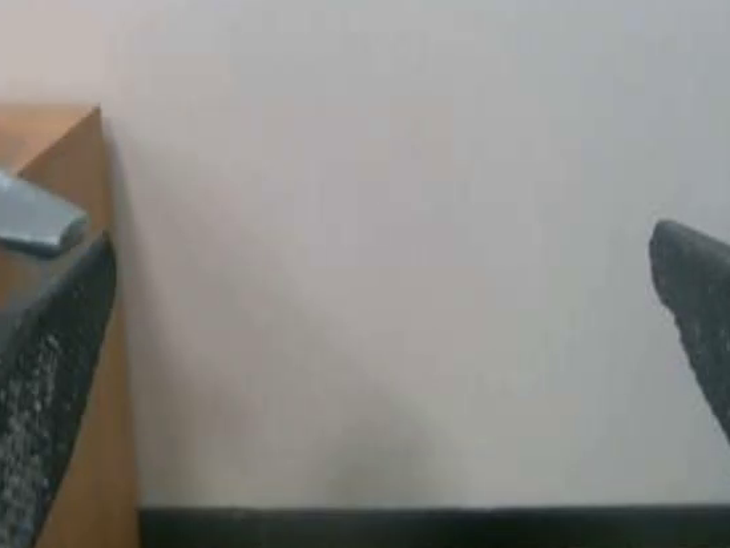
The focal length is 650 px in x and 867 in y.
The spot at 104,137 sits 66.5 centimeters from the camera.
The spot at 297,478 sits 81.8 centimeters from the camera.
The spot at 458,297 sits 75.2 centimeters from the camera.
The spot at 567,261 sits 74.8 centimeters from the camera.
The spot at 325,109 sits 67.5 centimeters from the camera.
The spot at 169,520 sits 81.6 centimeters from the camera.
